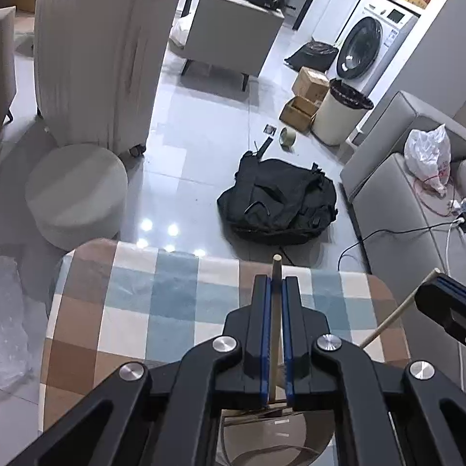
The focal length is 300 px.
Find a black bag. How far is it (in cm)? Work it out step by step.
Position in the image: (279, 202)
Endpoints: (232, 186), (335, 218)
Size in pixels = √((335 − 232)² + (218 − 186)²) = 108 px
True size ≈ 37.0 cm
Distance = focal length × true size ÷ size in pixels = 300 × 37.0 ÷ 108 = 102.8 cm
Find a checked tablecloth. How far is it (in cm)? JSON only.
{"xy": [158, 309], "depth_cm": 36.5}
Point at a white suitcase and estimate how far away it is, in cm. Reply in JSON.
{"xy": [105, 41], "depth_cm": 52.6}
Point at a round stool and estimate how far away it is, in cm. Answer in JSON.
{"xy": [76, 193], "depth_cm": 58.4}
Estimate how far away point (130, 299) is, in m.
0.355
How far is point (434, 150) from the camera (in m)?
0.867
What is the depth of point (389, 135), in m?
1.003
